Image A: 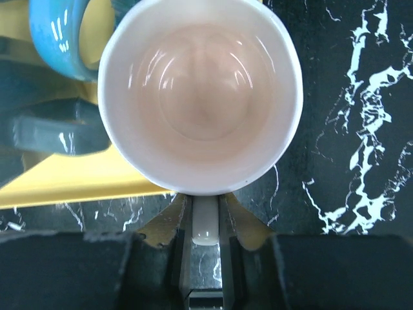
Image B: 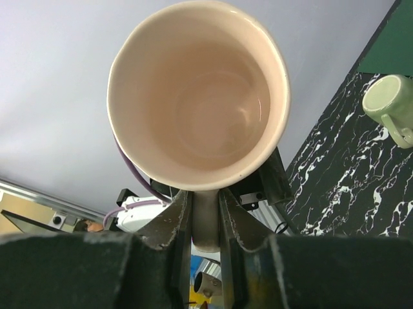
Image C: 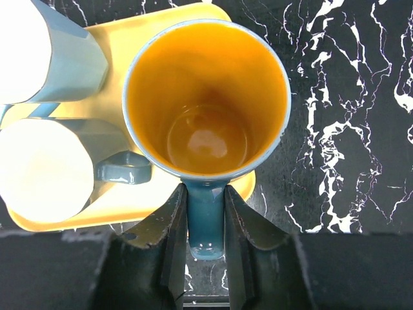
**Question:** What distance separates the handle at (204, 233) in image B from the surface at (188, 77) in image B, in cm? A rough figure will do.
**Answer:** 8

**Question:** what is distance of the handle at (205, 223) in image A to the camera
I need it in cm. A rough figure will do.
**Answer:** 12

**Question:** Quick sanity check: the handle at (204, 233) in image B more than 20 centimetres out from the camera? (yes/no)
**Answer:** No.

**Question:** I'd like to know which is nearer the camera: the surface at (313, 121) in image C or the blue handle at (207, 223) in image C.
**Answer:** blue handle at (207, 223) in image C

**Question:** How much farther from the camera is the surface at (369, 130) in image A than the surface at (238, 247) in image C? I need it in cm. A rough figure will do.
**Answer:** 13

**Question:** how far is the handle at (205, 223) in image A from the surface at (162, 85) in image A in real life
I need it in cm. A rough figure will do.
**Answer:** 7

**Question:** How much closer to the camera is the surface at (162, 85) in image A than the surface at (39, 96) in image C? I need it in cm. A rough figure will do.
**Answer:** 7

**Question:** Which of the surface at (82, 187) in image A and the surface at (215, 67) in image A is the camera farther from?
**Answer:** surface at (82, 187) in image A

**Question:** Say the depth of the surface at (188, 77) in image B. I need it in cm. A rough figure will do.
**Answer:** 14

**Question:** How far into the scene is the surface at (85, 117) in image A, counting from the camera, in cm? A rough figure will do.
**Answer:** 16

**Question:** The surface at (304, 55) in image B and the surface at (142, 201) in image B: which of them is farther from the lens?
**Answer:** surface at (304, 55) in image B

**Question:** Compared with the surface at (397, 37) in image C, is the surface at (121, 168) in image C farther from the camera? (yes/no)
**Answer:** No.

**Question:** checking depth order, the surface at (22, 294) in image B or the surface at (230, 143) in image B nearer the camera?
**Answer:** surface at (22, 294) in image B

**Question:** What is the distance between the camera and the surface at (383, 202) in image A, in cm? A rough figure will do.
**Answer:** 23

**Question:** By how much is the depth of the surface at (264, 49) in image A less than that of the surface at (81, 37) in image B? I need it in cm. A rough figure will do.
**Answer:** 53

